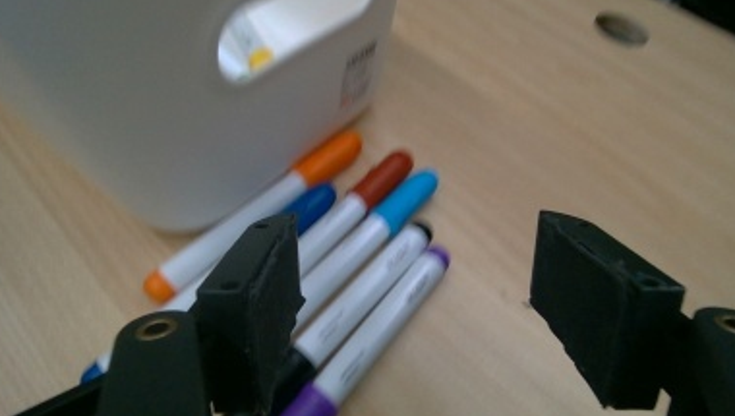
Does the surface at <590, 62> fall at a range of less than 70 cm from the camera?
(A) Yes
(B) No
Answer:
(A)
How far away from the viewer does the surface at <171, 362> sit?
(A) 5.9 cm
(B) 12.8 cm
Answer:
(A)
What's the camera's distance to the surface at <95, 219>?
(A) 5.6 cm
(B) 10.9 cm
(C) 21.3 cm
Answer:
(C)
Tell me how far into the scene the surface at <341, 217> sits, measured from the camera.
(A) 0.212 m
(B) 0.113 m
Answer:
(A)
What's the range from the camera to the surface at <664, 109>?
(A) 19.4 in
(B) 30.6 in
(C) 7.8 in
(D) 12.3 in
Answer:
(D)
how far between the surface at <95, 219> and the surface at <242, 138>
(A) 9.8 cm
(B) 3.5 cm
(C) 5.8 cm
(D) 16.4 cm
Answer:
(A)
